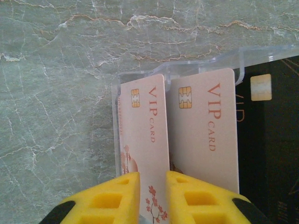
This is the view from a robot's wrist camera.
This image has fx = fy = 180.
How far must the arm move sideways so the gripper is aligned with the dark card at (268, 140)?
Answer:
Right by 0.045 m
How far should the fingers shift up or down, in the wrist frame, to be in line with the dark card at (268, 140)?
Answer:
Up by 0.031 m
